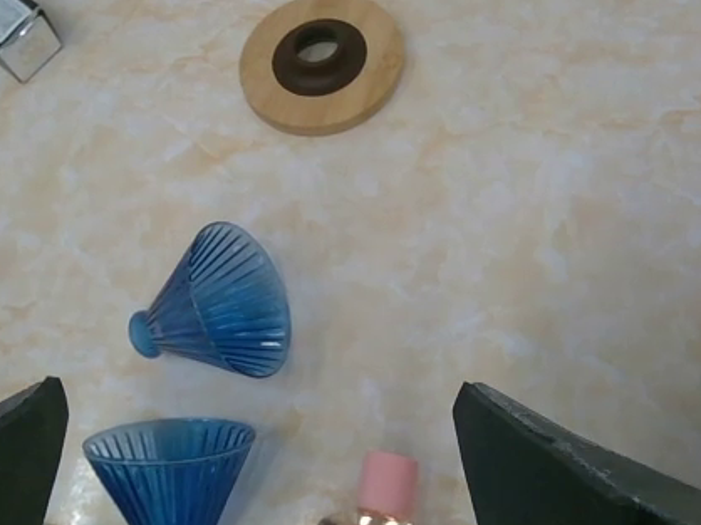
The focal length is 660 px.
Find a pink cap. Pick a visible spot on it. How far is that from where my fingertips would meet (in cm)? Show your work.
Where the fingertips would meet: pixel (260, 396), depth ≈ 14.9 cm
Pink cap: pixel (386, 482), depth ≈ 33.8 cm
Forward = object depth − fingertip depth = 33.8 − 14.9 = 18.9 cm
Right of the fingertips ≈ 6.0 cm
Down from the fingertips ≈ 7.0 cm
Straight-line distance = √(forward² + right² + down²) = √(18.9² + 6.0² + 7.0²) = 21.0 cm
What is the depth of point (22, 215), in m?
0.50
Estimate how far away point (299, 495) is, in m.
0.38
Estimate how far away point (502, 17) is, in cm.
46.8
